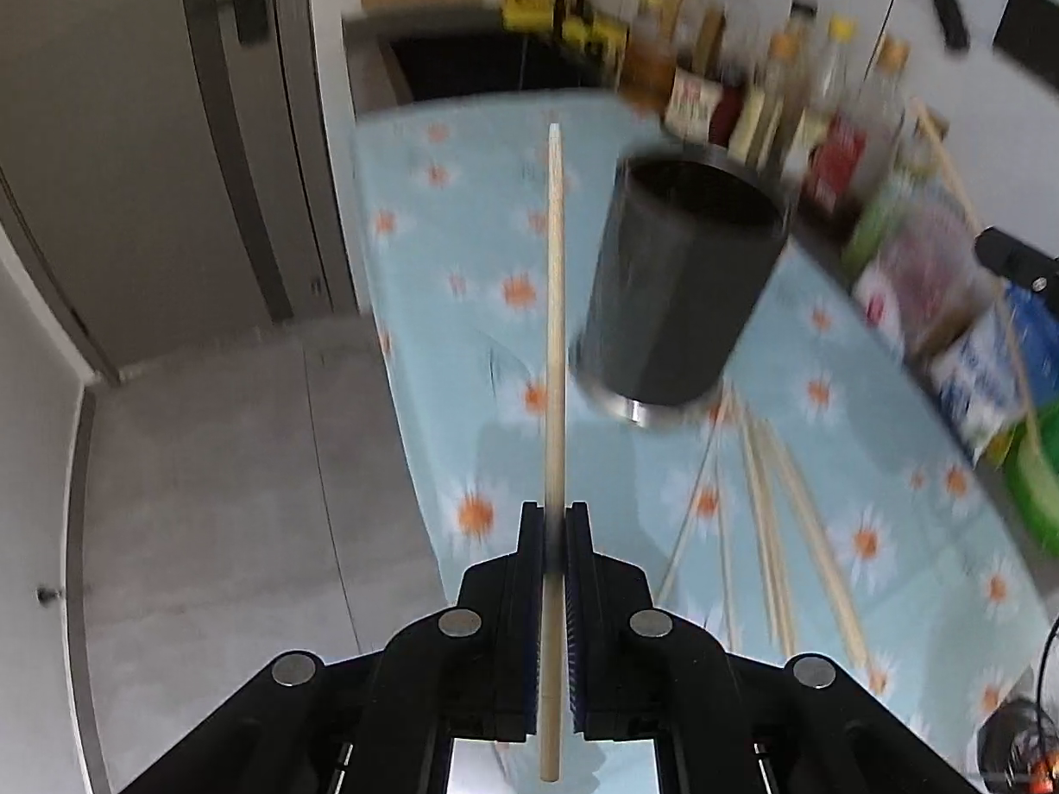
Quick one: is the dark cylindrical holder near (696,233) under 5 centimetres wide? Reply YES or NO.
NO

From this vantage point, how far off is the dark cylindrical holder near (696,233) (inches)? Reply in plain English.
The depth of the dark cylindrical holder near (696,233) is 9.8 inches.

